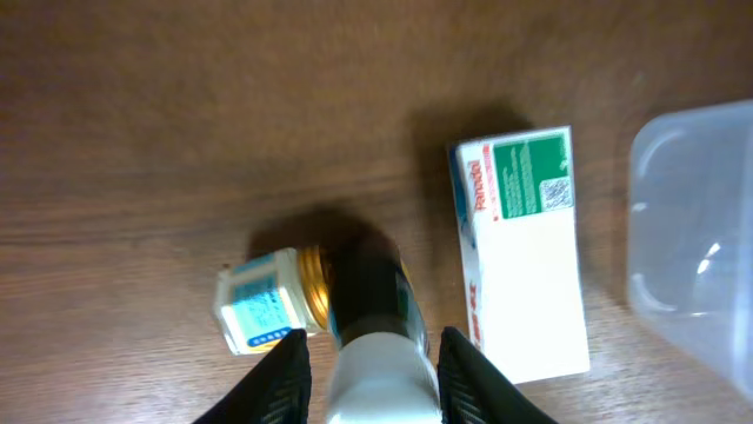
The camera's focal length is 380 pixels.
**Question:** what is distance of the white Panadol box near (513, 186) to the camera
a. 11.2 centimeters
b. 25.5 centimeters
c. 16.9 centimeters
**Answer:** c. 16.9 centimeters

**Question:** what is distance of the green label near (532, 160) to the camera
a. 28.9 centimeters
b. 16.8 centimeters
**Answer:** b. 16.8 centimeters

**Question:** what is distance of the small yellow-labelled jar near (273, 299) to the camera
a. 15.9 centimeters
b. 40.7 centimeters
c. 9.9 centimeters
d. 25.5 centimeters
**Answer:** a. 15.9 centimeters

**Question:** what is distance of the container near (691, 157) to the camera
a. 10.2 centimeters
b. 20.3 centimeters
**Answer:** b. 20.3 centimeters

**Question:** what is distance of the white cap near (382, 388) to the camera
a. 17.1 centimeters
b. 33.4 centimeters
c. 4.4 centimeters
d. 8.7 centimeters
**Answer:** d. 8.7 centimeters

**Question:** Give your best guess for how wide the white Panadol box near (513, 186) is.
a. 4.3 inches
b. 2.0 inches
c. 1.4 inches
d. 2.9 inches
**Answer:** b. 2.0 inches

